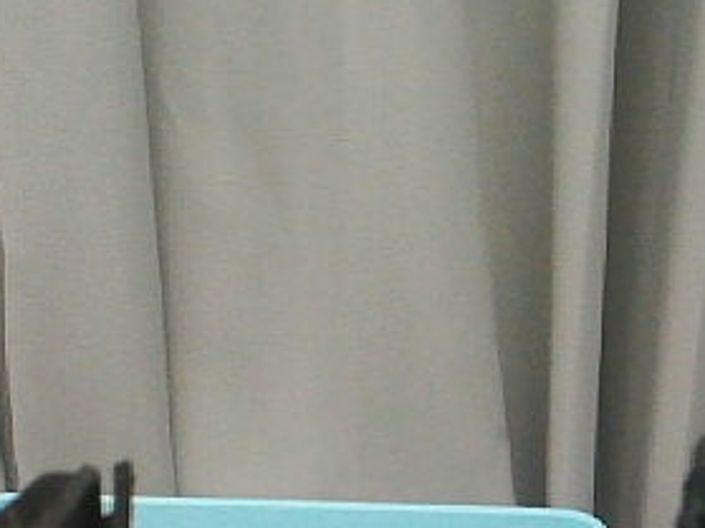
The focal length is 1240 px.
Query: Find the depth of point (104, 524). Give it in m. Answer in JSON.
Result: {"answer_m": 0.110}
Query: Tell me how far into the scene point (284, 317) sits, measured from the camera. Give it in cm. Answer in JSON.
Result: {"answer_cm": 68.4}
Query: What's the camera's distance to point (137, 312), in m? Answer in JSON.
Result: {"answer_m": 0.661}
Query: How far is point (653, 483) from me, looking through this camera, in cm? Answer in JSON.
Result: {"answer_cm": 70.8}
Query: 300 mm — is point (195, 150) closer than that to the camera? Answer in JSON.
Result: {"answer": false}
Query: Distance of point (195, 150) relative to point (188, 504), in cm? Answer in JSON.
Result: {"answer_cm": 24.2}
